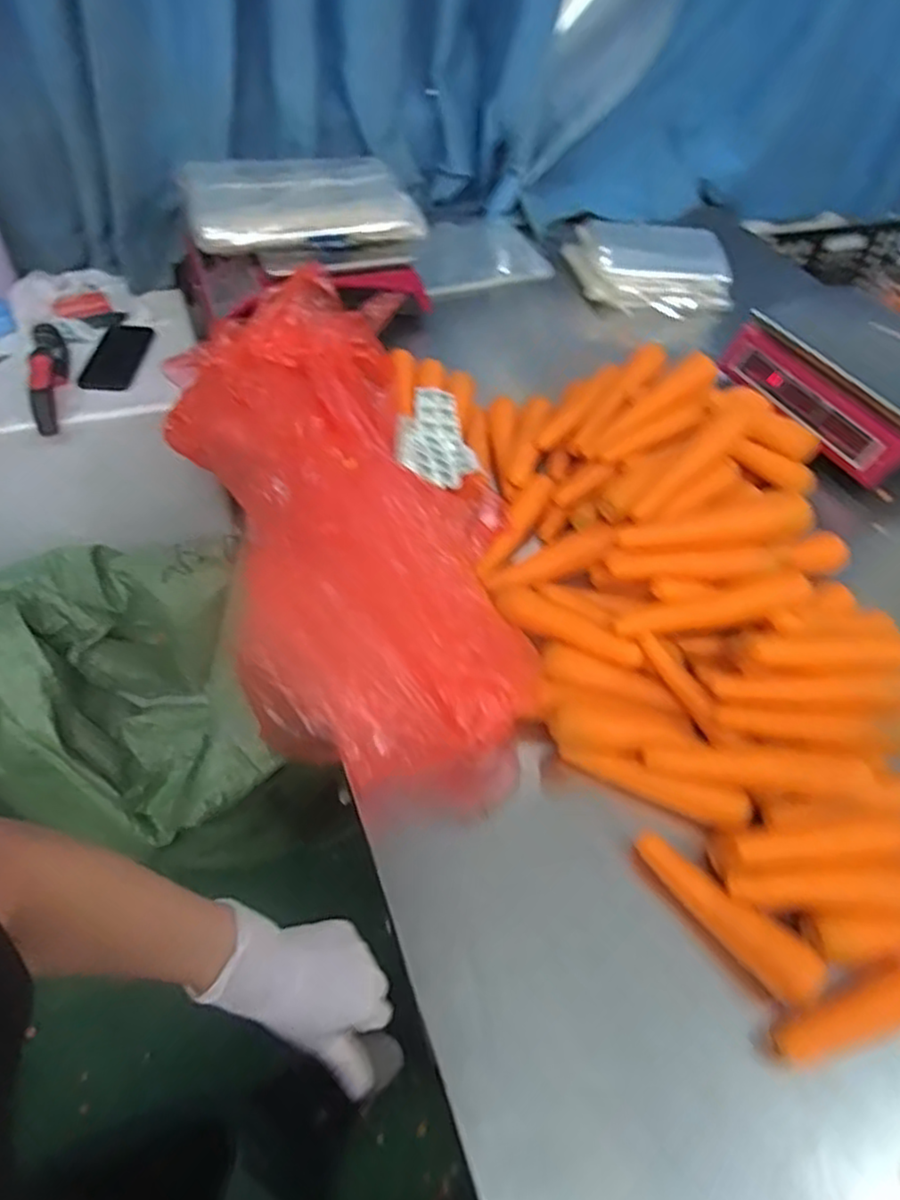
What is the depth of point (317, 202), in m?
1.026
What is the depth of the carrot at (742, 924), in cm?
56.4
